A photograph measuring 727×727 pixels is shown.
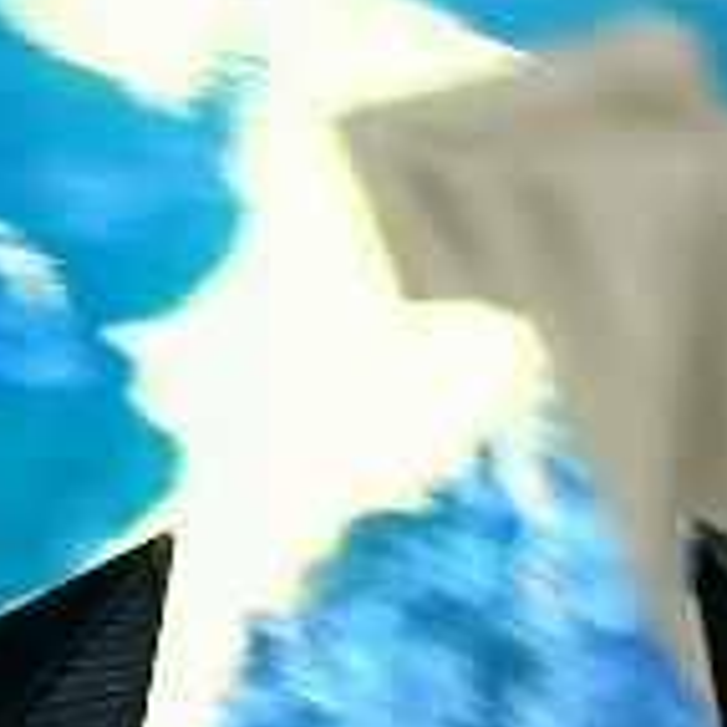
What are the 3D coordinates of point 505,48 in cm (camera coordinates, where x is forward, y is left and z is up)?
(39.1, -4.5, 10.1)

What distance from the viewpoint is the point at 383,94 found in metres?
0.387

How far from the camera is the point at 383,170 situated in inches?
15.15

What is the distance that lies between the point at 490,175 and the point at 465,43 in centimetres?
4.3

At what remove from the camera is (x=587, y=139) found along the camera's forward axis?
1.289ft

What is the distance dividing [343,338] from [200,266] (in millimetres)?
49

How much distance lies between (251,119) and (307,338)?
0.228 feet

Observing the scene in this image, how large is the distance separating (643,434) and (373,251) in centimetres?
10.5

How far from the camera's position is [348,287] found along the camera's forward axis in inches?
15.06

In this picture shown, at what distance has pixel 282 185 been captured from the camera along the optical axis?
38.0 cm

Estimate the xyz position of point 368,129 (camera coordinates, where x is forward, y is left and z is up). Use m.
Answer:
(0.385, -0.002, 0.073)

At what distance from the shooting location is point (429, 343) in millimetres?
386

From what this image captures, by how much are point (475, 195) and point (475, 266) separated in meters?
0.023

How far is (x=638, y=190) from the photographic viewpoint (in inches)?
15.56

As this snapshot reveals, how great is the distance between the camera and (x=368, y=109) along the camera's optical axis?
0.385 m

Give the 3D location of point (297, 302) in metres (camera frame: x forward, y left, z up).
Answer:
(0.380, 0.020, 0.019)

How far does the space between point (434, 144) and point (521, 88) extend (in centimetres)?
3.4

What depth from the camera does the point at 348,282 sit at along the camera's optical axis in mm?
383
